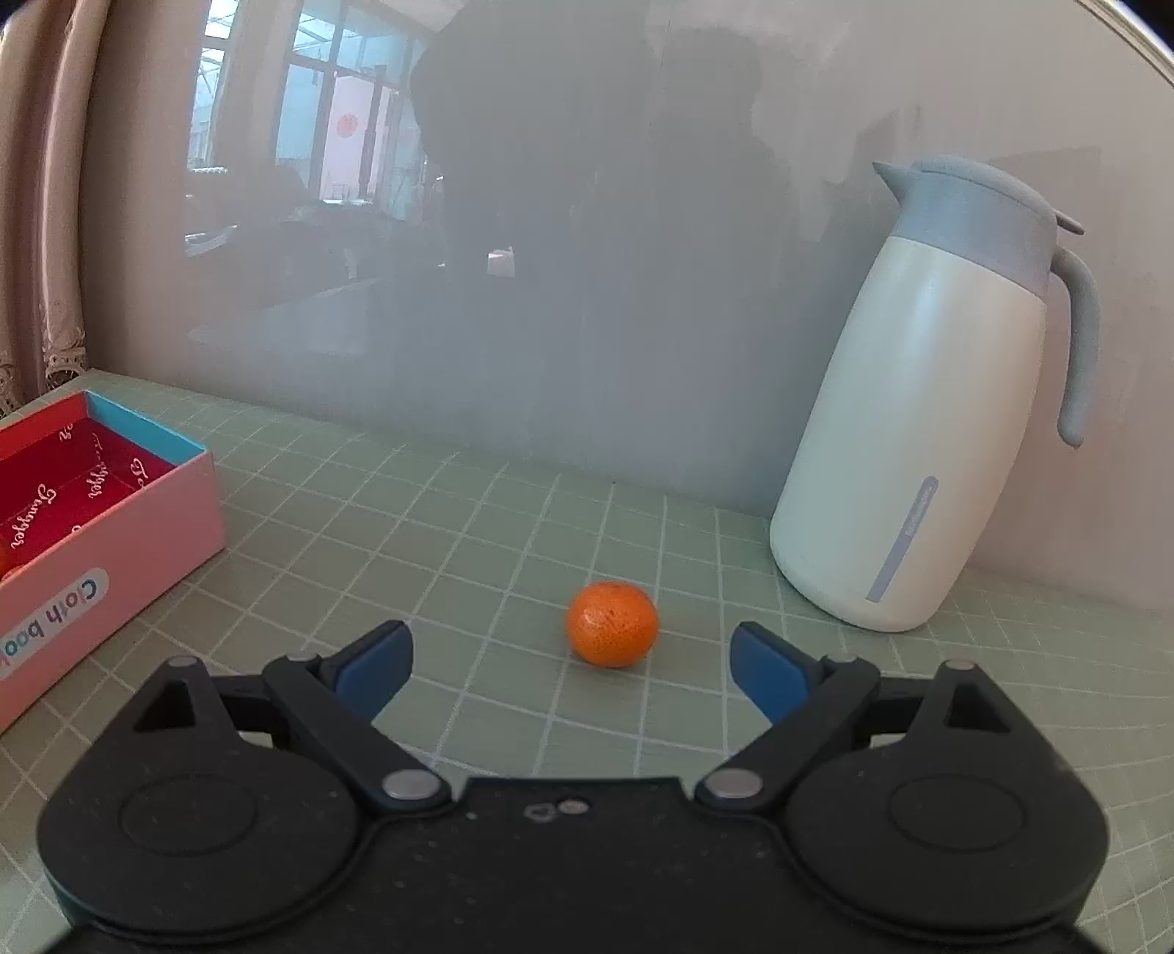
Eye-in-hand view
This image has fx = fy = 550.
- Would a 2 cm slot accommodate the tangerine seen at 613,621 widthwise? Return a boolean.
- False
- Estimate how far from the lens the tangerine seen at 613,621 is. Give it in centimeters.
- Somewhere near 22.6 cm.
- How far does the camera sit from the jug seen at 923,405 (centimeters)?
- It's roughly 23.4 cm from the lens.
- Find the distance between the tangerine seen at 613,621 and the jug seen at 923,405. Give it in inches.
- Somewhere around 7.4 in.
